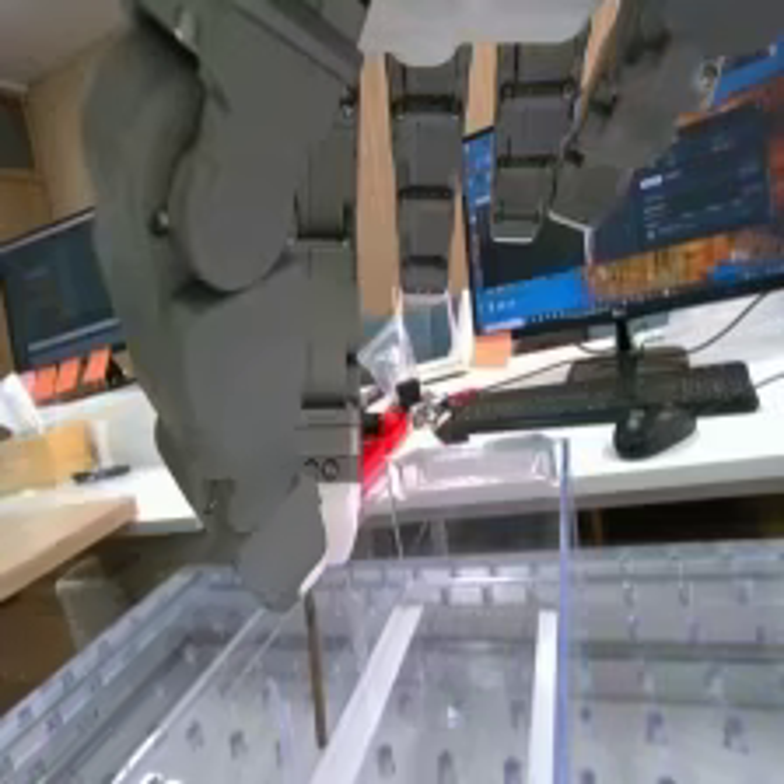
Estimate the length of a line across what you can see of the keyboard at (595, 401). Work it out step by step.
Actual size ≈ 42.5 cm
Endpoints: (451, 417), (750, 386)
Apparent size = sqrt((750 - 451)^2 + (417 - 386)^2) = 301 px
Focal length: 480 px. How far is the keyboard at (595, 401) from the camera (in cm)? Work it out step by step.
Distance = focal length * actual size / apparent size = 480 * 42.5 / 301 = 67.8 cm
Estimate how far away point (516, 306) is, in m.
0.932
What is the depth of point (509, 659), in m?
0.218
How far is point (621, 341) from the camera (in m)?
0.919
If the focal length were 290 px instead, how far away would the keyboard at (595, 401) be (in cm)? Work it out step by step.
Distance = focal length * actual size / apparent size = 290 * 42.5 / 301 = 40.9 cm
